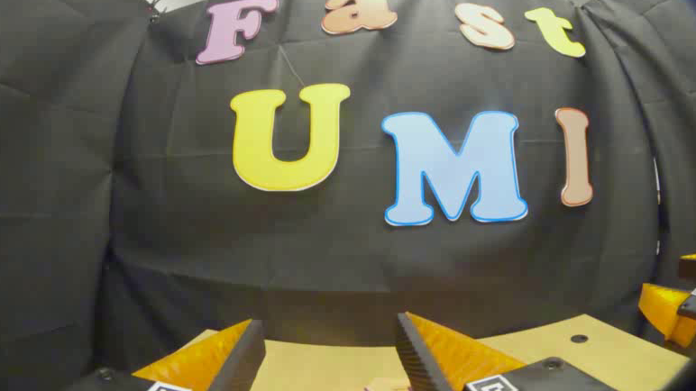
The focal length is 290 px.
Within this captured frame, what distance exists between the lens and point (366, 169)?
747 millimetres

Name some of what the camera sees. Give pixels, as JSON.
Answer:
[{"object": "table", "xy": [587, 350]}]

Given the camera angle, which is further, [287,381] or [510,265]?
[510,265]

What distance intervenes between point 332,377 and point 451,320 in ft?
1.19

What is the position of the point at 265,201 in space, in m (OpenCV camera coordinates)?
(-0.223, 0.019, 0.757)

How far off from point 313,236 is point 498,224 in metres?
0.50

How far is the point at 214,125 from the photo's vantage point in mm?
813

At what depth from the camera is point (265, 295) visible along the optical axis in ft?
2.33

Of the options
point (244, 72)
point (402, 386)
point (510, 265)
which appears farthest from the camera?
point (244, 72)

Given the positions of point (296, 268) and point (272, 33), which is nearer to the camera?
point (296, 268)

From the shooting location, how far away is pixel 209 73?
0.85 metres

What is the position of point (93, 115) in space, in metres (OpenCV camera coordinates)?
(-0.988, -0.353, 0.754)

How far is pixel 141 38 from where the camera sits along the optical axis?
974mm

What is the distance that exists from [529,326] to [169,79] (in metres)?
1.58

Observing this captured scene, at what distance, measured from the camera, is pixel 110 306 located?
710 mm

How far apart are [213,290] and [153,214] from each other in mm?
339

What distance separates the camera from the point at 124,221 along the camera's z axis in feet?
2.52

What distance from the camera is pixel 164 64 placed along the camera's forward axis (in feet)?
2.86
